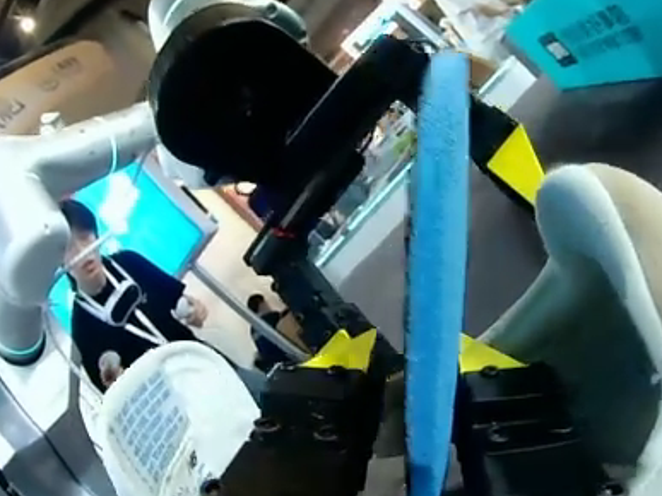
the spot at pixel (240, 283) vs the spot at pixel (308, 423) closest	The spot at pixel (308, 423).
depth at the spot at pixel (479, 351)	9.6 centimetres.
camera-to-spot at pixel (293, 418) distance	7.7 centimetres.
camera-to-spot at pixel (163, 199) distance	138.0 centimetres.
